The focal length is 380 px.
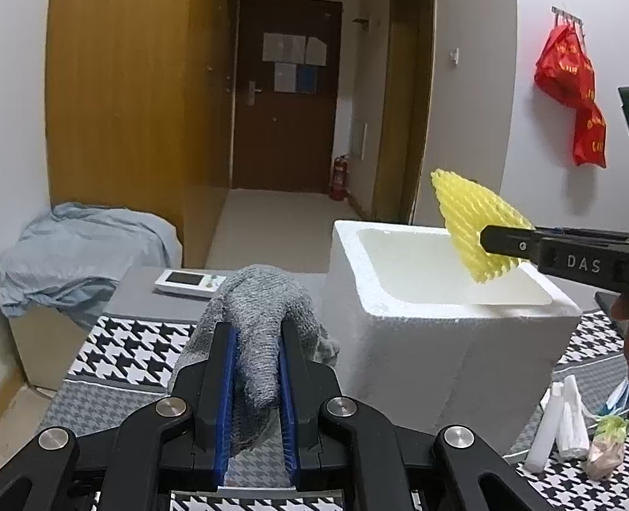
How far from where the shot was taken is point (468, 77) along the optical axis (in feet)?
5.31

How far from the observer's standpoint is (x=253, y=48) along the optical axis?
11.157 feet

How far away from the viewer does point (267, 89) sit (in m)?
3.59

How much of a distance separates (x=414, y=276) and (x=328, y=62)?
3.73 m

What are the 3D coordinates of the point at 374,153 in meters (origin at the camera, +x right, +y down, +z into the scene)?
(0.504, -0.827, 3.060)

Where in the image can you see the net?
[470,224]

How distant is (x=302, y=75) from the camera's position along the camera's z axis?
3580mm

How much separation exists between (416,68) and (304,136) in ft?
5.22

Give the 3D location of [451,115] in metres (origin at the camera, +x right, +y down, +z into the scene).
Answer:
(0.735, -0.706, 1.824)

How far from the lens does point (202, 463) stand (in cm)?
6.4

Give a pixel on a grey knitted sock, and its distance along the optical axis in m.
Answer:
(261, 317), 0.114 m

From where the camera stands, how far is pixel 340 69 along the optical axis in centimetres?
360.0

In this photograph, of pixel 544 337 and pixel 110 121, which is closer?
pixel 544 337

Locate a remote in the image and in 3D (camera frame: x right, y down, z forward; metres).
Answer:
(189, 281), at (-0.177, 0.039, 0.526)

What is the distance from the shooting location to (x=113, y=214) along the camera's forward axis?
130.7cm

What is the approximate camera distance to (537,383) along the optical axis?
25.7 cm

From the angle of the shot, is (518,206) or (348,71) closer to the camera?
(518,206)

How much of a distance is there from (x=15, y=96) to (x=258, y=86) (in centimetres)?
291.3

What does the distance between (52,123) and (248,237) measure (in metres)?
1.71

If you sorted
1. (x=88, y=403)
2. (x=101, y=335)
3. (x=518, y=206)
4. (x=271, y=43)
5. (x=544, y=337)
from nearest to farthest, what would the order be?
(x=544, y=337) < (x=88, y=403) < (x=101, y=335) < (x=518, y=206) < (x=271, y=43)

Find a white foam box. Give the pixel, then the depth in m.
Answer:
(438, 336), 0.225 m
